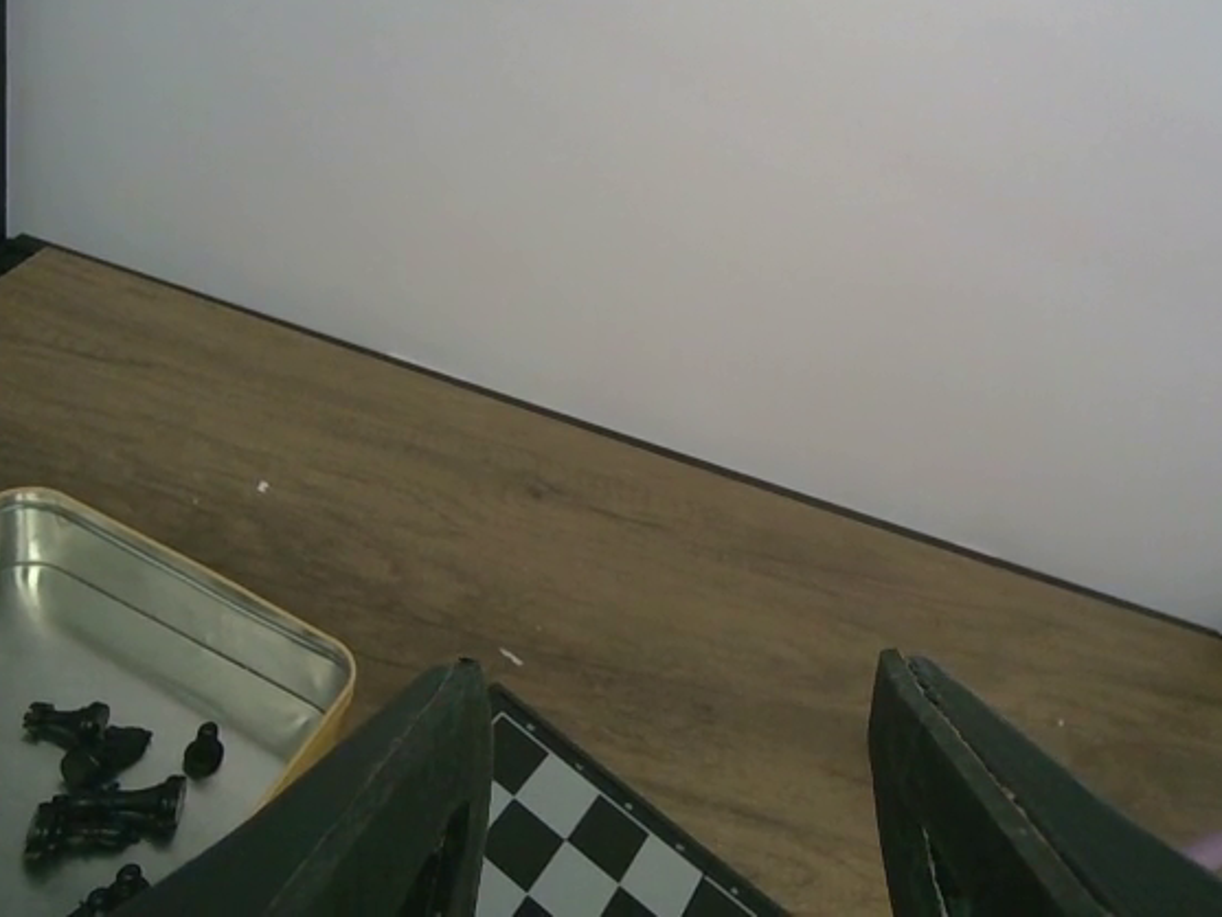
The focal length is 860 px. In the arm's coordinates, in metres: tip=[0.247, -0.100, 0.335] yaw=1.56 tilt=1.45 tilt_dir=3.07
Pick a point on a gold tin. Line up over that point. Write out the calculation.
Gold tin: at (167, 599)
Going straight down, the gripper lands: below the image
Gap right in the image ≈ -0.134 m
Gap up in the image ≈ 0.230 m
Image right, in the arm's axes = (cos(yaw), sin(yaw)) = (cos(1.56), sin(1.56)) = (0.011, 1.000)
Image up, in the arm's axes = (-sin(yaw), cos(yaw)) = (-1.000, 0.011)
Move = gap right * image right + gap up * image up = -0.134 * (0.011, 1.000) + 0.230 * (-1.000, 0.011) = (-0.231, -0.131) m
Goal = tip + move = (0.247, -0.100) + (-0.231, -0.131) = (0.016, -0.231) m
Distance to move = sqrt((-0.231)^2 + (-0.131)^2) = 0.266 m
Lined up before moving (within 0.02 m)? 0.266 >= 0.02, so no
